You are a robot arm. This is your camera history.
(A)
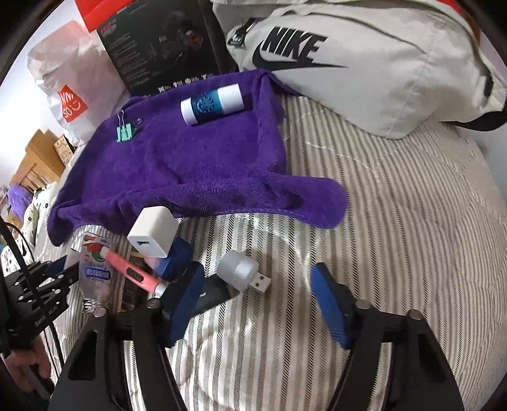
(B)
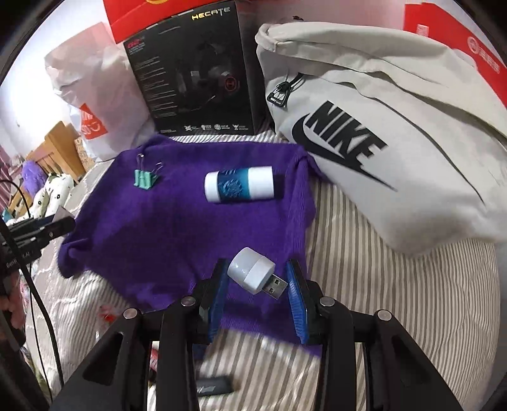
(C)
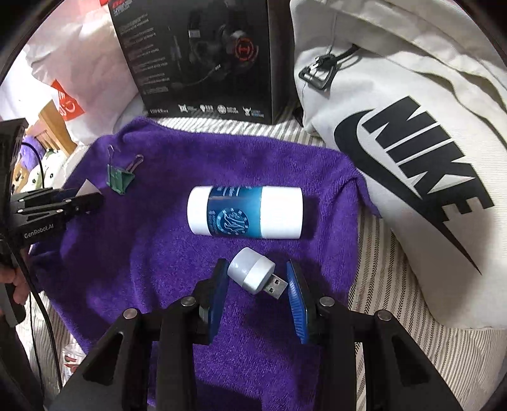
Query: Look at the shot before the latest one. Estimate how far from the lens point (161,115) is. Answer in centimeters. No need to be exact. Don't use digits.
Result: Thirty-one centimetres
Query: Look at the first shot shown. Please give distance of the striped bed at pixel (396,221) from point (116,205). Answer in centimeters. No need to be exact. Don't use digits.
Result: Twenty-four centimetres
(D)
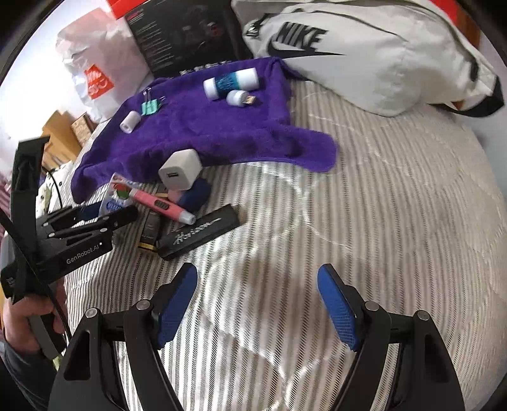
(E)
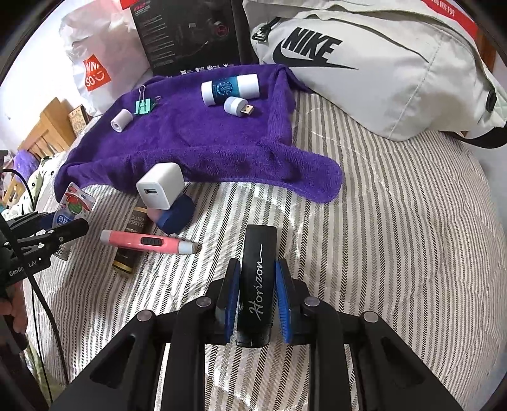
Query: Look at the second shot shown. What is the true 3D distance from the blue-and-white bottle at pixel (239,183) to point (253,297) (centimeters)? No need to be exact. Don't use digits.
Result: Twelve centimetres
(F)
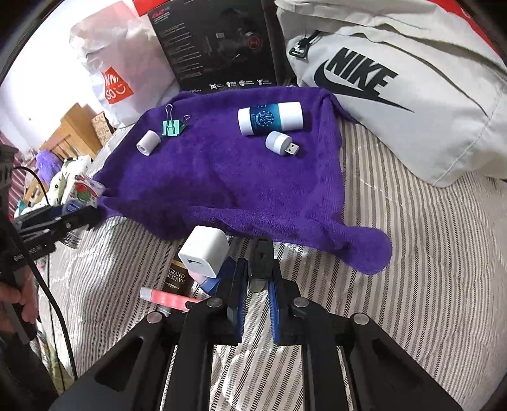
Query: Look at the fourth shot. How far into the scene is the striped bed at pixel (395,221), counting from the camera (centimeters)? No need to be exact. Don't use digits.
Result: Fourteen centimetres
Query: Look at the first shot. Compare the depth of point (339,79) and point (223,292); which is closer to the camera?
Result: Point (223,292)
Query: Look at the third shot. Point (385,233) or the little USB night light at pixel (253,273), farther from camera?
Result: Point (385,233)
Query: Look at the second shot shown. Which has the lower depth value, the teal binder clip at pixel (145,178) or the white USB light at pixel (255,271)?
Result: The white USB light
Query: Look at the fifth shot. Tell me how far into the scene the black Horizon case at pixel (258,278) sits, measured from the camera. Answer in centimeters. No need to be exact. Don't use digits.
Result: Eleven centimetres
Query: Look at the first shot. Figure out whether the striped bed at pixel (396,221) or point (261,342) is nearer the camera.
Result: Point (261,342)
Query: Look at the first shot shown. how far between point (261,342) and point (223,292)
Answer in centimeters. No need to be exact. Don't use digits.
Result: Four centimetres
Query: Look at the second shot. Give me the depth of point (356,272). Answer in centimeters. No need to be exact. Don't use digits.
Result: Seventeen centimetres
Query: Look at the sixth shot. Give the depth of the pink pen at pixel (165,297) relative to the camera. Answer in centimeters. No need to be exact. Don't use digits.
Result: Fourteen centimetres
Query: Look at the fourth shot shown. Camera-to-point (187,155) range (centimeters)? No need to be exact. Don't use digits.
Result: Sixteen centimetres
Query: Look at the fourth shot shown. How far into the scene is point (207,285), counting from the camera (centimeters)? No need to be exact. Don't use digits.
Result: Fifteen centimetres
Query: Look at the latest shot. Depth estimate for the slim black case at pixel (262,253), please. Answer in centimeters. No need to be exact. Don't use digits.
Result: Eleven centimetres
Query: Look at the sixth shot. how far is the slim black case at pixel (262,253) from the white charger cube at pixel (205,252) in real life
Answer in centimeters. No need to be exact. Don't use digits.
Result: Four centimetres
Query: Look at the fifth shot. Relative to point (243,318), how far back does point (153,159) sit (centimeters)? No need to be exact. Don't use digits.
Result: Five centimetres
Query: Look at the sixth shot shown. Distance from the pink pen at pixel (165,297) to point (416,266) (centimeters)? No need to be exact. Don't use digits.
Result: Twenty-two centimetres
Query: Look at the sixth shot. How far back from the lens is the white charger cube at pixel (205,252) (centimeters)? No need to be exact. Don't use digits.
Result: Thirteen centimetres
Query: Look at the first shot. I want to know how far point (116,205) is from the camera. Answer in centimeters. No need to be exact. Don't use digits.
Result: Fourteen centimetres
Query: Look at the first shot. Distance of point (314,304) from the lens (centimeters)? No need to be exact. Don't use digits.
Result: Twelve centimetres
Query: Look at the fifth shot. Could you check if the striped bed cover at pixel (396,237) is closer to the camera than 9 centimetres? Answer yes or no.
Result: No
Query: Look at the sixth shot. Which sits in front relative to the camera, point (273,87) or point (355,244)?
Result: Point (355,244)
